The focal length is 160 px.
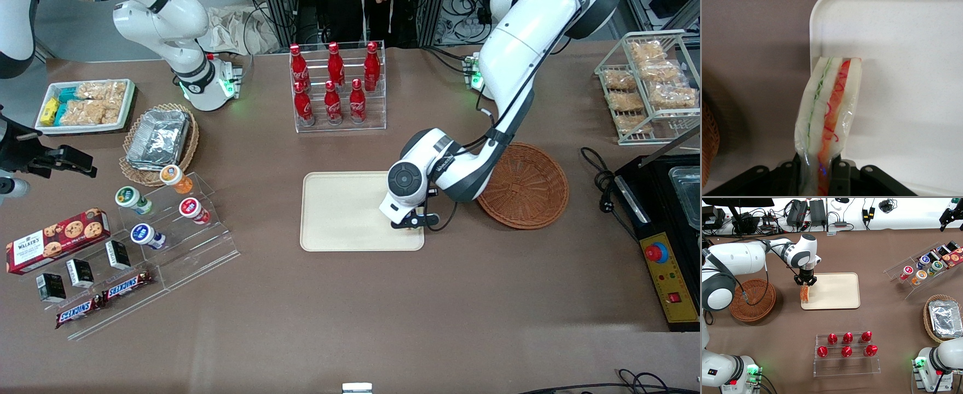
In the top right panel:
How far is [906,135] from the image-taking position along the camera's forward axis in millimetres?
213

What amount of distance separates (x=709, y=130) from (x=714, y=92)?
0.201 ft

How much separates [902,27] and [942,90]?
0.085 m

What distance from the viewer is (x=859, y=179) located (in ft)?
0.345

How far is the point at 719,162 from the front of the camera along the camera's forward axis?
32.9 cm

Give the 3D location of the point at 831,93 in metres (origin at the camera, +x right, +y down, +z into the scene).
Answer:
(-0.002, -0.006, 0.152)

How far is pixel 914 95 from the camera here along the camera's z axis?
0.189 meters

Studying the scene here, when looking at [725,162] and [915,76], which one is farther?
[725,162]

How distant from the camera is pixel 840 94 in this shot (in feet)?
0.492

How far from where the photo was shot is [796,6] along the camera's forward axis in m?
0.179

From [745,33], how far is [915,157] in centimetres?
28.6

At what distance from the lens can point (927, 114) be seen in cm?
19.6

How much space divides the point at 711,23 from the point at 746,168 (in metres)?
0.265

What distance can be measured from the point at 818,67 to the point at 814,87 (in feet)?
0.089

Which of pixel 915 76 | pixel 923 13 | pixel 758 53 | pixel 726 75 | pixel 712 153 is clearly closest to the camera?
pixel 923 13

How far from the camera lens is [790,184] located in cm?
9.4

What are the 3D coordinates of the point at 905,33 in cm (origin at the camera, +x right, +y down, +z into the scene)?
(7.5, -7.0, 16.6)

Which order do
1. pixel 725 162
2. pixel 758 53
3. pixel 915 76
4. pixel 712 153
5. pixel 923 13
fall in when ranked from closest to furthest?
1. pixel 923 13
2. pixel 915 76
3. pixel 758 53
4. pixel 712 153
5. pixel 725 162

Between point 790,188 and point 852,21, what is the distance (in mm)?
164

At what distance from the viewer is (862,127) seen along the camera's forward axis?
22.2cm

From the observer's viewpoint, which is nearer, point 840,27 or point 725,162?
point 840,27

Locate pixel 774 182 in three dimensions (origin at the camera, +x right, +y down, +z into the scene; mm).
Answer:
(-34, 47, 91)

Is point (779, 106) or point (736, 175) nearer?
point (779, 106)
